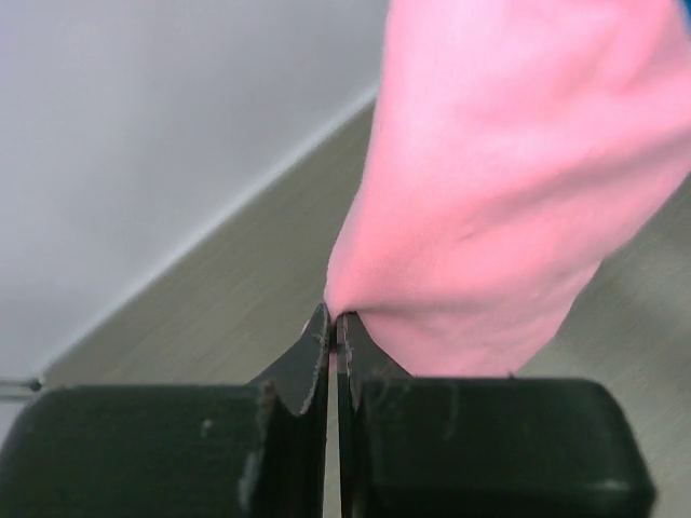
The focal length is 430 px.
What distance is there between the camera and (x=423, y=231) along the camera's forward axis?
0.15 meters

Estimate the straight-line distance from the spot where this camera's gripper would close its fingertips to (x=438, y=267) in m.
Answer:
0.04

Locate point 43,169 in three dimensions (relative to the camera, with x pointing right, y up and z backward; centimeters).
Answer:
(-33.0, 10.0, -45.7)

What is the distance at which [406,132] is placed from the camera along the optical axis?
0.14m

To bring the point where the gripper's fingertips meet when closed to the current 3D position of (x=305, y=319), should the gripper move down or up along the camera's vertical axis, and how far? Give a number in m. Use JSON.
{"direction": "down", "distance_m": 0.062}

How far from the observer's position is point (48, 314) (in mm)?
607

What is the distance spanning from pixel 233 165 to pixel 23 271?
301 mm

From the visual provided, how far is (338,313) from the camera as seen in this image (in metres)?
0.14

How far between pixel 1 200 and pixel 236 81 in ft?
0.96

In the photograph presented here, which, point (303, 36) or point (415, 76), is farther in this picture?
point (303, 36)

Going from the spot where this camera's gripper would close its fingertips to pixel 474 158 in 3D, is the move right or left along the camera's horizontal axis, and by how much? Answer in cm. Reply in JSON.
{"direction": "right", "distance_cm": 4.9}

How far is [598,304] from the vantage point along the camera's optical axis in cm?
48.8

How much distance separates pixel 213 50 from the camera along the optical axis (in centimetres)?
47.1

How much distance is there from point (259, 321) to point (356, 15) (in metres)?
0.43

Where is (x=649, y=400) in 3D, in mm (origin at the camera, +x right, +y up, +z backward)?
(321, -148, -444)

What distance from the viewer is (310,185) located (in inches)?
25.88

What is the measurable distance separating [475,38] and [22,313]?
2.217 ft

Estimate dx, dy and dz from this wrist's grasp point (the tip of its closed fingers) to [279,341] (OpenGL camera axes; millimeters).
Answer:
(-89, -92, -435)

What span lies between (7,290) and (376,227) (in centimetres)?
59.7

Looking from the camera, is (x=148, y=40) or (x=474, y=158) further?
(x=148, y=40)

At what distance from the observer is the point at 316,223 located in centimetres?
63.1

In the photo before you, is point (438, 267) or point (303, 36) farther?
point (303, 36)

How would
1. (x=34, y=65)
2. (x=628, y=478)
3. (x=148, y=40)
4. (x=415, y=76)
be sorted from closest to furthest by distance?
1. (x=628, y=478)
2. (x=415, y=76)
3. (x=34, y=65)
4. (x=148, y=40)

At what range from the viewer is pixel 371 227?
0.15 meters

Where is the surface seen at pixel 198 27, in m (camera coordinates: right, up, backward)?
(-0.157, 0.248, -0.444)

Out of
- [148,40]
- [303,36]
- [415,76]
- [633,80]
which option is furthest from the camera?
[303,36]
